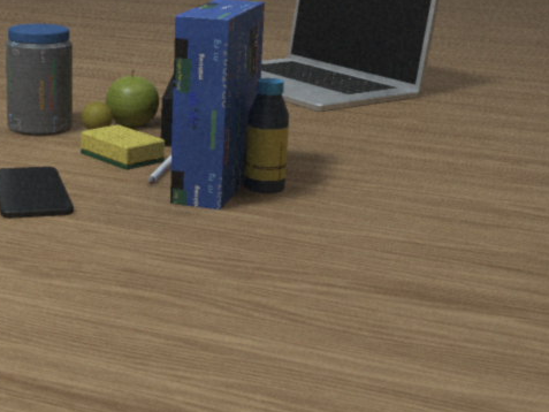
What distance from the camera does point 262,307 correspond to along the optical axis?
853 millimetres

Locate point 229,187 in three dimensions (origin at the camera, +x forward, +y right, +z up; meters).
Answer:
(1.112, -0.049, 0.021)

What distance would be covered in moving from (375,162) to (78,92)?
546 millimetres

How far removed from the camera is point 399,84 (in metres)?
1.709

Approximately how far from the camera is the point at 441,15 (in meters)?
2.688

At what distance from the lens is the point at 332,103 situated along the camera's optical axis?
1.563m

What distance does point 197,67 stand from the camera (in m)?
1.043

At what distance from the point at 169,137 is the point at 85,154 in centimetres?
11.7

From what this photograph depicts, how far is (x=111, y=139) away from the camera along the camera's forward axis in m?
1.224

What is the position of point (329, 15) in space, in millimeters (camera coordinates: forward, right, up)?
(1826, 99, 341)

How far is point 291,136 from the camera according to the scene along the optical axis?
55.22 inches

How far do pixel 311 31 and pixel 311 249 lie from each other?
3.099 feet

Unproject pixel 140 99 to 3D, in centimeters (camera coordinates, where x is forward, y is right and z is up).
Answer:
(137.1, -18.1, 14.5)

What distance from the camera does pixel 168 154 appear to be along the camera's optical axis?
1.281 m

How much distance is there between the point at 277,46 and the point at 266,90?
100.5 centimetres

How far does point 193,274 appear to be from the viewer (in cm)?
91.2

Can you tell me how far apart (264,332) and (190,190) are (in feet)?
1.022
